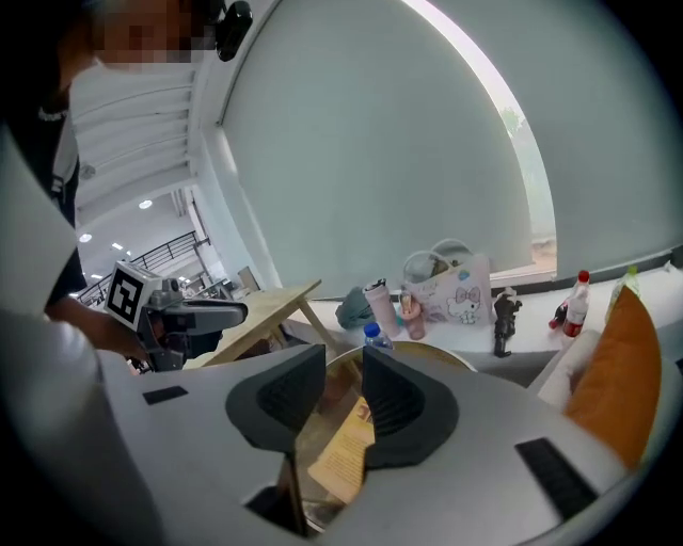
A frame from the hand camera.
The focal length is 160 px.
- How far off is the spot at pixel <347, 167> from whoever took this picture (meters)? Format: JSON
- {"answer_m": 0.666}
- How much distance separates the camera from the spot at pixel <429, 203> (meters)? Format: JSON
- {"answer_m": 0.545}
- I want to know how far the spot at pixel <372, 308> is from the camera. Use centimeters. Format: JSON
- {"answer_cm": 65.6}
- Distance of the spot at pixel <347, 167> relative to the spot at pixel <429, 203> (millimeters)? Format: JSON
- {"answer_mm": 393}
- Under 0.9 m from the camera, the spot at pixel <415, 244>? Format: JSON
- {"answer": true}
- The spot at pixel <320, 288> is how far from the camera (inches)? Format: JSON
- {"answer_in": 48.7}
